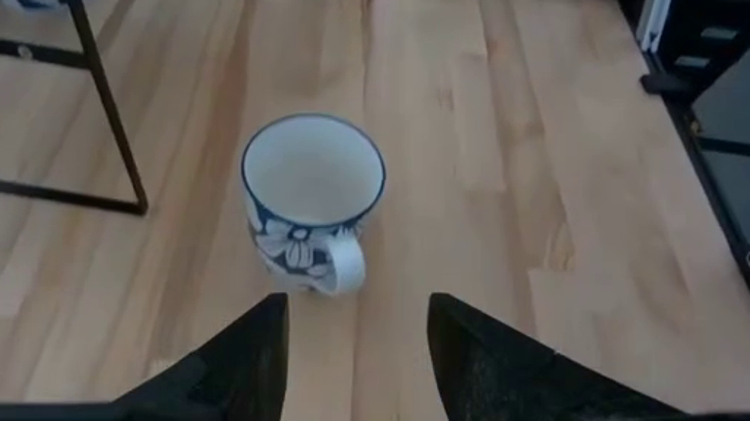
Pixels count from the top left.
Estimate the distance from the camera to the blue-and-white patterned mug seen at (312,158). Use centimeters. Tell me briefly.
Around 29.7 centimeters.
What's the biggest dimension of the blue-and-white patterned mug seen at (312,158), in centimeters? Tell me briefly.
Roughly 10.7 centimeters.
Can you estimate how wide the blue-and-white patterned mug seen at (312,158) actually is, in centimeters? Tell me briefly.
About 7.1 centimeters.
